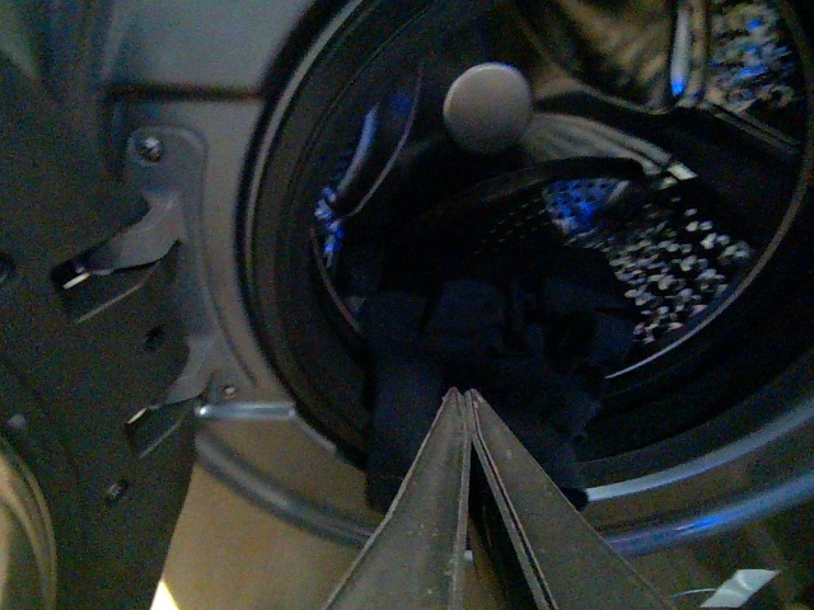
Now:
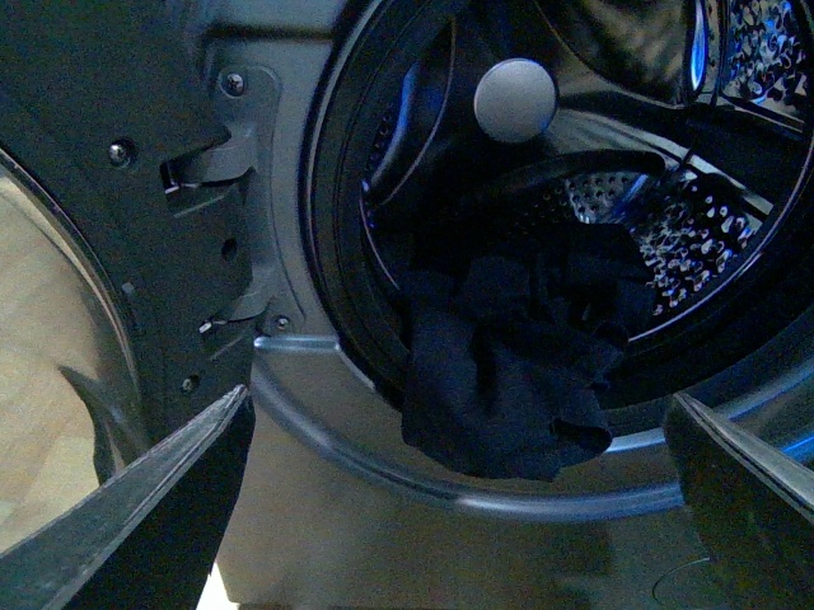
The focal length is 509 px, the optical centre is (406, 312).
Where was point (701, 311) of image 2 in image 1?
[682, 348]
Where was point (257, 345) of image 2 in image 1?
[202, 414]
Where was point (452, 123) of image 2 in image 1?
[424, 126]
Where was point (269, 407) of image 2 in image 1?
[221, 475]
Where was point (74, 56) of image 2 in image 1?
out of view
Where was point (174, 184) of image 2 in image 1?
[81, 272]
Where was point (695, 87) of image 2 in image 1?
[675, 91]
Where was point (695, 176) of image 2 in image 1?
[677, 182]
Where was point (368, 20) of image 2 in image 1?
[304, 76]
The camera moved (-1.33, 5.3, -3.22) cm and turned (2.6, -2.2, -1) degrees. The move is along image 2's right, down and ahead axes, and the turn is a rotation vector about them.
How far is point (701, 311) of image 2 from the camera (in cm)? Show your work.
In image 1: (682, 348)
Lens distortion: small
Without the rotation = (682, 348) rotated by (-2.6, 2.2, 1) degrees = (708, 377)
Parallax in y = 377 - 311 = 66 px
Pixels from centre = 377 - 312 = 65 px
Depth = (focal length * move down - pixels from centre * move ahead) / parallax = (509 * 5.3 - 65 * (-3.22)) / 66 = (2697.7 - (-209.3)) / 66 = 2907 / 66 = 44.0 cm
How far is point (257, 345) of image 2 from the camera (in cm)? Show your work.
In image 1: (202, 414)
Lens distortion: small
Without the rotation = (202, 414) rotated by (-2.6, 2.2, 1) degrees = (221, 433)
Parallax in y = 433 - 345 = 88 px
Pixels from centre = 433 - 312 = 121 px
Depth = (focal length * move down - pixels from centre * move ahead) / parallax = (509 * 5.3 - 121 * (-3.22)) / 88 = (2697.7 - (-389.62)) / 88 = 3087.32 / 88 = 35.1 cm
